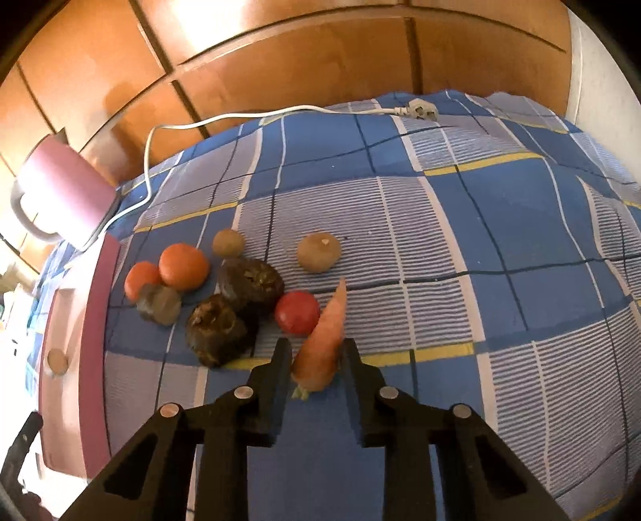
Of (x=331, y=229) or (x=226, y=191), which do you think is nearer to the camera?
(x=331, y=229)

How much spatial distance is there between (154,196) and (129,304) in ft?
0.64

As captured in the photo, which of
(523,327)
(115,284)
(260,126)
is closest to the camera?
(523,327)

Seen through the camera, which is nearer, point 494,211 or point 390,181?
point 494,211

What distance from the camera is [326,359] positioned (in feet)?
0.37

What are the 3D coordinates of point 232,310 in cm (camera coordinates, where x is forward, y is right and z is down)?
(13.9, -4.8, 1.8)

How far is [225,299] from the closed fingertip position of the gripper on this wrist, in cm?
6.1

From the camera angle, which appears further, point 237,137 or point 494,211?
point 237,137

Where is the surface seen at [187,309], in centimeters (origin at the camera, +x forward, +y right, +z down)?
(17.7, -10.1, 2.3)

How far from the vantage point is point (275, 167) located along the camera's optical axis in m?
0.25

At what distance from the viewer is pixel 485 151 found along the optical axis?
0.16 m

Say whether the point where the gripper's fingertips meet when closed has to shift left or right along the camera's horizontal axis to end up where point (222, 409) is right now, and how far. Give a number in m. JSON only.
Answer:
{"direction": "left", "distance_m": 0.031}

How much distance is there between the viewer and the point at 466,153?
0.565 ft

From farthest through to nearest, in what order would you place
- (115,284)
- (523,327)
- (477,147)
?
1. (115,284)
2. (477,147)
3. (523,327)

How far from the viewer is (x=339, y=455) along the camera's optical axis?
10.1cm

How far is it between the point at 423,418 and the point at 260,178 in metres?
0.25

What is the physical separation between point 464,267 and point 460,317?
0.04 meters

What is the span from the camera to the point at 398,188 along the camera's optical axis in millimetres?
187

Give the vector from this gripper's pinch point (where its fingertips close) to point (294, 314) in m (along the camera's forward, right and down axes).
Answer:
(0.000, -0.012, -0.018)

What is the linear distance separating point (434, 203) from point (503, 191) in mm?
71

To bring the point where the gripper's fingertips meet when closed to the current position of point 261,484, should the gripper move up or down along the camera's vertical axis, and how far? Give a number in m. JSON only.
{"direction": "down", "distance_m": 0.075}

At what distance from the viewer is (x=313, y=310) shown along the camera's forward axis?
0.433ft

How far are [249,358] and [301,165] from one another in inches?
7.65

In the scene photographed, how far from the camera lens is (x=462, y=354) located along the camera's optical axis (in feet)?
0.37

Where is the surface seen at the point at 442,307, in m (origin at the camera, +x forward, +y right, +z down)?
(0.130, 0.074, 0.016)

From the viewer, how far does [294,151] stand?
254 millimetres

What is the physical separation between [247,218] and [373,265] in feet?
0.41
